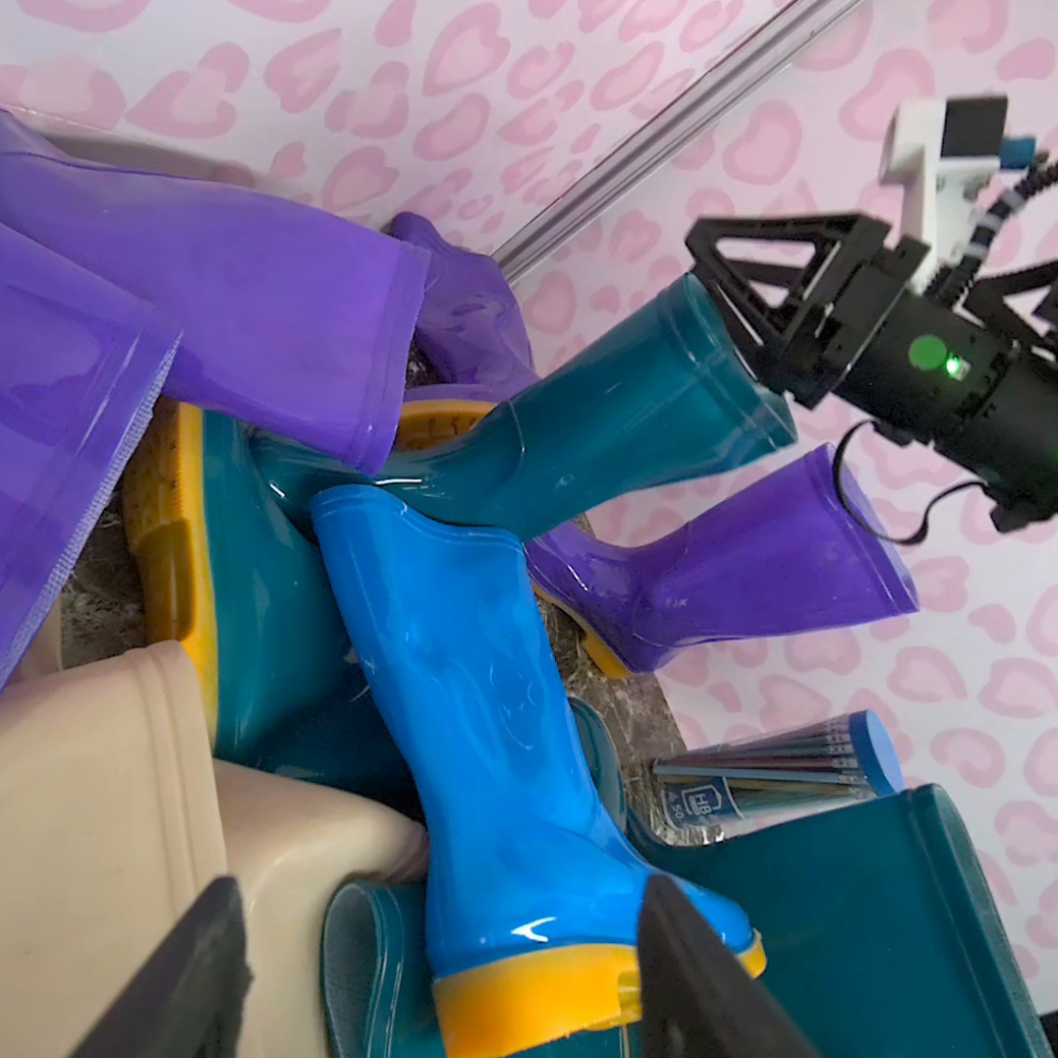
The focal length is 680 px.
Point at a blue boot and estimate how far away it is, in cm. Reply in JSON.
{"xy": [539, 878], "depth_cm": 29.5}
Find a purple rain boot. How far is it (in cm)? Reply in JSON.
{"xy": [471, 335], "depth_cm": 65.1}
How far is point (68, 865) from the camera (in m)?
0.20
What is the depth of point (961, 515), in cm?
65.4
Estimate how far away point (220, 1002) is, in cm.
8.3
